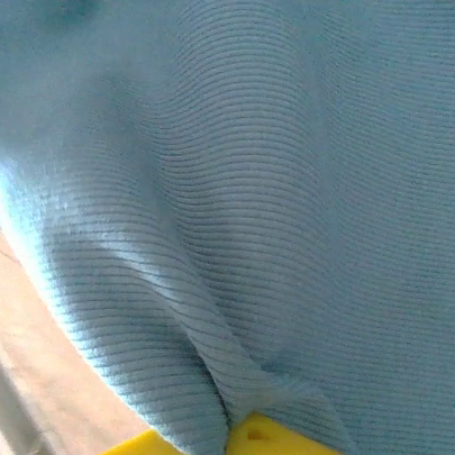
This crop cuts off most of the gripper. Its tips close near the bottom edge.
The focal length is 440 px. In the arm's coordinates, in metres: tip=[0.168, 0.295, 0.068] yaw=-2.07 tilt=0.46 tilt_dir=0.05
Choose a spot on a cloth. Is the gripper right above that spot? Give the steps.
Cloth: pixel (351, 185)
Spot straight below the gripper: (262, 362)
Gap right in the picture ≈ 0.028 m
Gap up in the picture ≈ 0.056 m
Picture right, in the arm's axes = (cos(yaw), sin(yaw)) = (cos(-2.07), sin(-2.07)) = (-0.479, -0.878)
Picture up, in the arm's axes = (-sin(yaw), cos(yaw)) = (0.878, -0.479)
Move = gap right × picture right + gap up × picture up = 0.028 × (-0.479, -0.878) + 0.056 × (0.878, -0.479) = (0.036, -0.051) m
Target = tip + move = (0.168, 0.295) + (0.036, -0.051) = (0.204, 0.244) m
Distance to move = √(0.036² + (-0.051)²) = 0.062 m
Lined up (within 0.02 m)? 0.062 ≥ 0.02, so no
